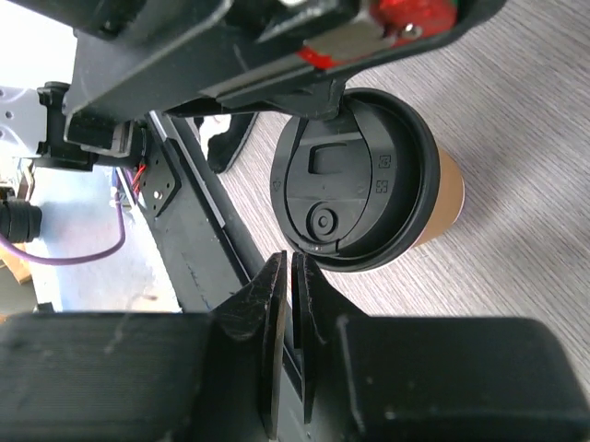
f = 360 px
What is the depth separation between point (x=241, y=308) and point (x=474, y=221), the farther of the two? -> Point (x=474, y=221) is more remote from the camera than point (x=241, y=308) by 13.5 cm.
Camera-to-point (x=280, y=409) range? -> From the lens, point (x=280, y=409) is about 32.9 cm away.
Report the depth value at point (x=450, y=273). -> Point (x=450, y=273) sits 23.4 cm from the camera.
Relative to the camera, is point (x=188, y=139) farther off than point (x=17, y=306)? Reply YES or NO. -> NO
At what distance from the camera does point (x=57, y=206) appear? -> Point (x=57, y=206) has a depth from the camera of 70.2 cm.
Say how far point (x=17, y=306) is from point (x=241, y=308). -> The 3D distance between point (x=17, y=306) and point (x=241, y=308) comes to 143.7 cm.
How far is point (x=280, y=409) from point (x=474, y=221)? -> Point (x=280, y=409) and point (x=474, y=221) sit about 23.8 cm from each other.
